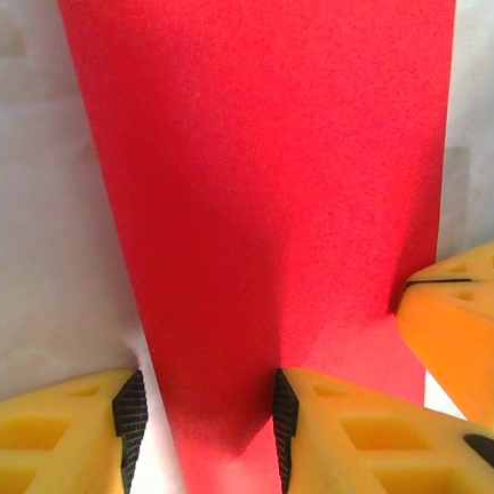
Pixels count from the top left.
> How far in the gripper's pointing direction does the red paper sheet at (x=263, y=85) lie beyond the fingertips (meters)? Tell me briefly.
It's 0.017 m.
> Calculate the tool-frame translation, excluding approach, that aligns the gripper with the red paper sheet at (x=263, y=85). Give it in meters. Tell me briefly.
0.010 m to the right and 0.058 m up.
